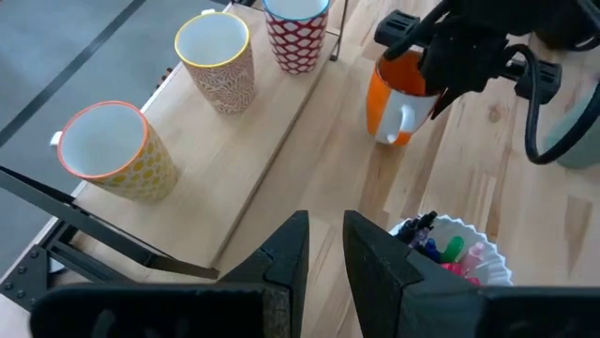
Depth aside, aligning with the red-patterned mug near x=296, y=17 needs a move of 0.019 meters to the left and 0.109 meters up.
The forward offset of the orange-rimmed cup near x=111, y=150 from the gripper's fingertips along the approach axis is 0.205 meters.
You point straight at the orange mug near x=400, y=106 after moving 0.102 meters to the right and 0.007 meters up.
